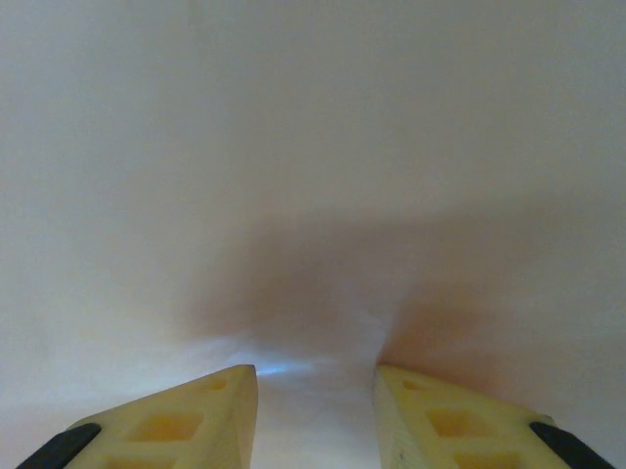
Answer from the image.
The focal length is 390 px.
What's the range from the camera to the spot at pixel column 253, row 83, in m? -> about 0.068 m
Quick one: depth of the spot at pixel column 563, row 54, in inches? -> about 2.2 in
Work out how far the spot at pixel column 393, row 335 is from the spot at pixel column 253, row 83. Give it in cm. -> about 6.0 cm
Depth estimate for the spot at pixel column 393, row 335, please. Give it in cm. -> about 8.6 cm
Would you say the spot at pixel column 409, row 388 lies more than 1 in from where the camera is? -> yes
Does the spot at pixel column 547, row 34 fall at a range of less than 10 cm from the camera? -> yes
